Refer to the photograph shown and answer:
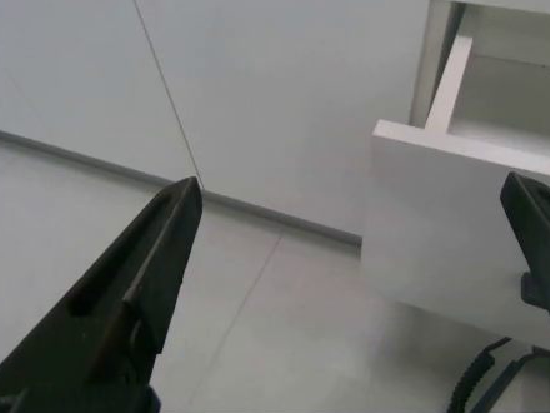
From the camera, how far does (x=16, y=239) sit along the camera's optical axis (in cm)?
90.8

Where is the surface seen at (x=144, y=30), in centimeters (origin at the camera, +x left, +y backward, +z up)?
(17.4, -57.7, 23.5)

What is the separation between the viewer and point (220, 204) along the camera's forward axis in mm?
899

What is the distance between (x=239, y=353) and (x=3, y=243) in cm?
55.5

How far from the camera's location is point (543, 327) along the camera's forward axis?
1.098 ft

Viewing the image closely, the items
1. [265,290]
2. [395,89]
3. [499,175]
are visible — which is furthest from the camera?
[265,290]

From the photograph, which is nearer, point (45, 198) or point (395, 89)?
point (395, 89)

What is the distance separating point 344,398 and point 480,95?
1.596 feet

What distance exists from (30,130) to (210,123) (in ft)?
1.586

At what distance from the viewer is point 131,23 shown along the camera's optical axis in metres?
0.577

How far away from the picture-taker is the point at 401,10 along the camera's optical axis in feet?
1.323

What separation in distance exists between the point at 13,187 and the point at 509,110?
1.016 metres

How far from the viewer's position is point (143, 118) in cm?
71.3

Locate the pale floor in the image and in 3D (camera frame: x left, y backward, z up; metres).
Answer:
[275, 328], at (0.001, -0.720, -0.209)

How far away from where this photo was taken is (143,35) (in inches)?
22.93

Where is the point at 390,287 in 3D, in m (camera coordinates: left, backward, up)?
(-0.110, -0.394, -0.078)

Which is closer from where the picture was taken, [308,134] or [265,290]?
[308,134]

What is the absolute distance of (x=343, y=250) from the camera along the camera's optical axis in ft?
2.610
